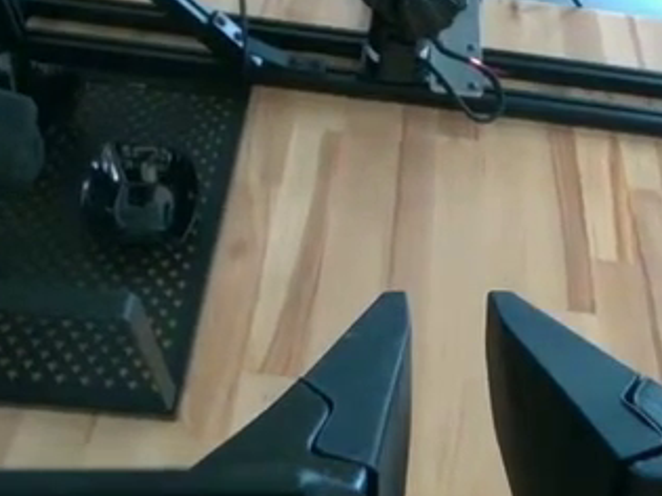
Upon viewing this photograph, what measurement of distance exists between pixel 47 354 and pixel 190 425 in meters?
0.113

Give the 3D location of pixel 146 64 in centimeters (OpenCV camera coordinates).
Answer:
(-16.8, -17.0, 64.1)

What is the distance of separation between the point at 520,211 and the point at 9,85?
0.451m

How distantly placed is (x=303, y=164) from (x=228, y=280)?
128 mm

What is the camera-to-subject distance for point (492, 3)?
0.733m

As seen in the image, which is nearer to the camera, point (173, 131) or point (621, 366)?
point (621, 366)

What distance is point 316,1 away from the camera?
71.5cm

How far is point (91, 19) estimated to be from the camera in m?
0.668

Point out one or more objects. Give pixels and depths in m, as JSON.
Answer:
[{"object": "small dark dish", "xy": [141, 192], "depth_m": 0.536}]

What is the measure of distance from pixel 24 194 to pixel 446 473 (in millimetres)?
389

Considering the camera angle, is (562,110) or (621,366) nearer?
(621,366)

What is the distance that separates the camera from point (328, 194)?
582mm

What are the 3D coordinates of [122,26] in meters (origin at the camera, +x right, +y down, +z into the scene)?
(-0.197, -0.213, 0.667)

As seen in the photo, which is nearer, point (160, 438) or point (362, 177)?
point (160, 438)

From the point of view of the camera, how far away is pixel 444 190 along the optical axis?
0.589 metres

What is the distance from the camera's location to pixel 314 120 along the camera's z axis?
0.627 meters

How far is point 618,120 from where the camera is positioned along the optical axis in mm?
628

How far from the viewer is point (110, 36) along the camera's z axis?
65.9cm
